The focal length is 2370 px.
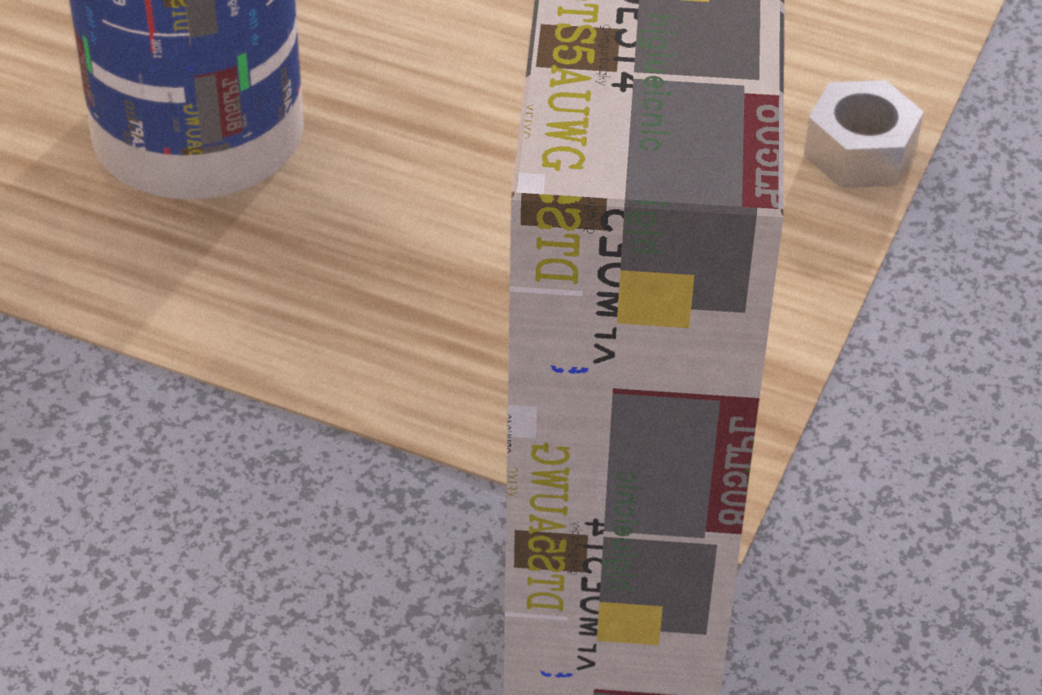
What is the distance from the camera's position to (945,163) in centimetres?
61.4

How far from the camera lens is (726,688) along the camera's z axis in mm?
501

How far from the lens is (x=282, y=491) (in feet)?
1.758

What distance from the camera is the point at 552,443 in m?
0.387

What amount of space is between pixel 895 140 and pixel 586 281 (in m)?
0.257

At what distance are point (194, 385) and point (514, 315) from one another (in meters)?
0.207

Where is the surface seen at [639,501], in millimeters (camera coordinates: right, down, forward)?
(20, 26, 396)

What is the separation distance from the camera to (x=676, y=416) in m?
0.380

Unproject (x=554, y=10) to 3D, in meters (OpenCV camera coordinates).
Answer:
(0.005, -0.053, 0.376)

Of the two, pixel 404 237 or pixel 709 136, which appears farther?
pixel 404 237

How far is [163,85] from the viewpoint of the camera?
0.572 meters

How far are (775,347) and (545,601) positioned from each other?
0.165 meters

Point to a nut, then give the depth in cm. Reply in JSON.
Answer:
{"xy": [867, 116], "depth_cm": 61.5}

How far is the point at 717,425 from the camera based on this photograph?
38.0 centimetres

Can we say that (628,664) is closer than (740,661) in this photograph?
Yes

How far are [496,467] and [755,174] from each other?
0.200 metres

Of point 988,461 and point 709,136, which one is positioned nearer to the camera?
point 709,136

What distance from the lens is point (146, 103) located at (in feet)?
1.893
